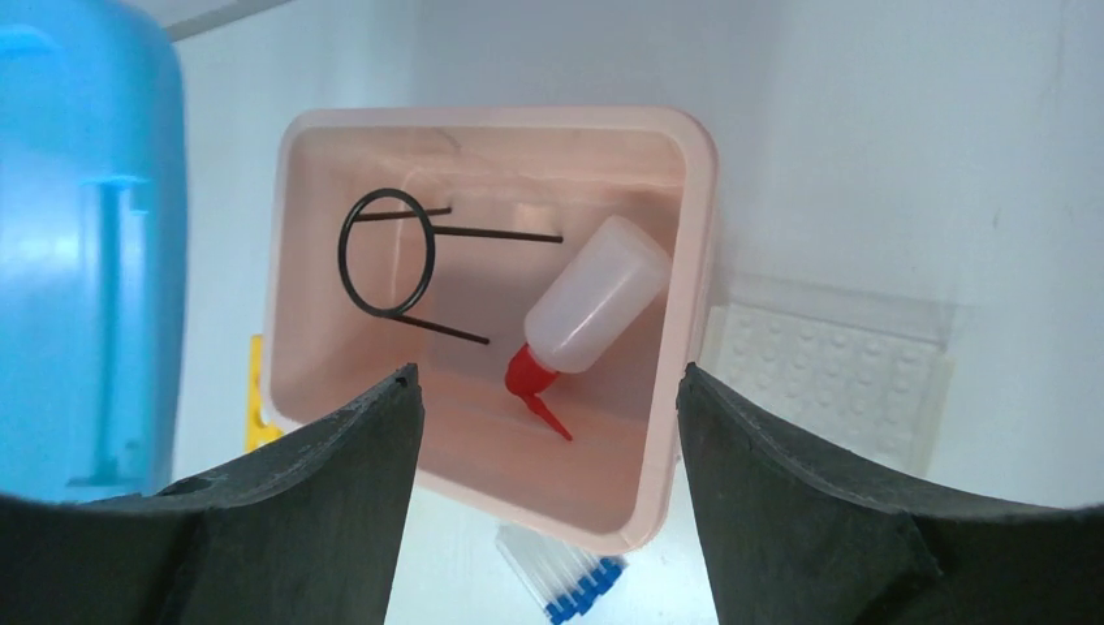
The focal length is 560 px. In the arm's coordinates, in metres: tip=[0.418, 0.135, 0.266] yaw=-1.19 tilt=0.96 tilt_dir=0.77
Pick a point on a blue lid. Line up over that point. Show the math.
Blue lid: pixel (94, 211)
Going straight down, the gripper lands at: (677, 343)
Offset right in the picture ≈ -0.128 m
Offset up in the picture ≈ 0.046 m
Picture right, in the arm's axes = (cos(yaw), sin(yaw)) = (cos(-1.19), sin(-1.19)) = (0.372, -0.928)
Picture up, in the arm's axes = (-sin(yaw), cos(yaw)) = (0.928, 0.372)
Move = offset right × picture right + offset up × picture up = -0.128 × (0.372, -0.928) + 0.046 × (0.928, 0.372) = (-0.005, 0.136) m
New position = tip + move = (0.418, 0.135) + (-0.005, 0.136) = (0.413, 0.271) m
Length of the move = √((-0.005)² + 0.136²) = 0.136 m
Lined up to begin with (within 0.02 m)? 0.136 ≥ 0.02, so no
